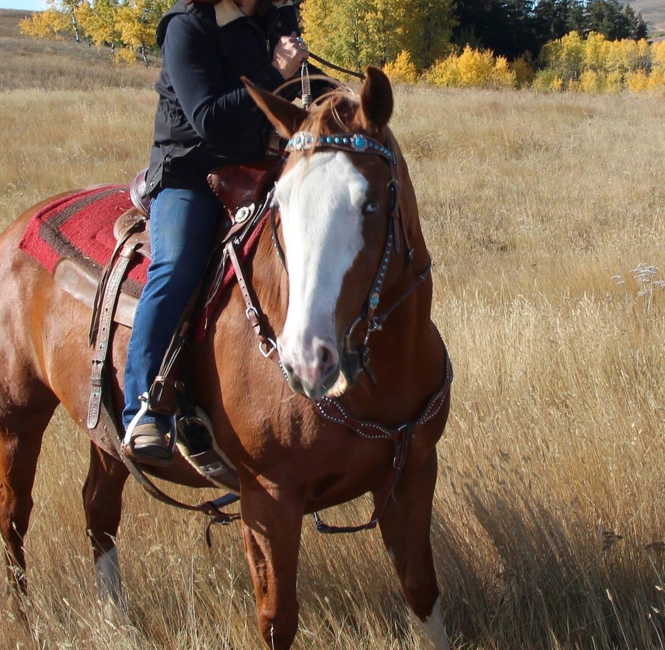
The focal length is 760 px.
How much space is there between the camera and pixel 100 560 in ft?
11.8

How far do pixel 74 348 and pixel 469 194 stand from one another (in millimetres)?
9555

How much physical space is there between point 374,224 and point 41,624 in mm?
2135

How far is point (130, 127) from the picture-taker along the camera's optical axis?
58.4 ft

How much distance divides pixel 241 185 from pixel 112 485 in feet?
5.96

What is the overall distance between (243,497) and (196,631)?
0.84 meters

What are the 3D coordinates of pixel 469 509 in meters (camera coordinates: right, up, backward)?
(0.60, -0.81, -3.41)

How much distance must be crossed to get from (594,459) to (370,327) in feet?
6.57

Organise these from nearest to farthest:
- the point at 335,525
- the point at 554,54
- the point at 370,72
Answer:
the point at 370,72, the point at 335,525, the point at 554,54

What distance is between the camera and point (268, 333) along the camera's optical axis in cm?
235

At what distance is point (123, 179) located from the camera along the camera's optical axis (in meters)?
13.8

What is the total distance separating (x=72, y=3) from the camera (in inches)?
2862

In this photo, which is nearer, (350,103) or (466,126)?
(350,103)

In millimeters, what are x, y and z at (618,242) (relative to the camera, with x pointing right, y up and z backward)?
(3119, 906, -8233)

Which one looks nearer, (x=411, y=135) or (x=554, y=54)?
(x=411, y=135)

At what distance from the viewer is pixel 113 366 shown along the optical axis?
118 inches

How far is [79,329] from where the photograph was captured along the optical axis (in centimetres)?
316

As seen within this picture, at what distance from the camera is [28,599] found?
3363 millimetres

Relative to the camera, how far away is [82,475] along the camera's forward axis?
4.40 m

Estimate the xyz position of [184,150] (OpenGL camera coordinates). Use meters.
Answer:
(-0.52, 0.61, -2.63)

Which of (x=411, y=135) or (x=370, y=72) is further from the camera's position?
(x=411, y=135)

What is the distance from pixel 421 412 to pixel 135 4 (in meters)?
60.5

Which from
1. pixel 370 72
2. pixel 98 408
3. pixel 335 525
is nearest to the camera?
pixel 370 72
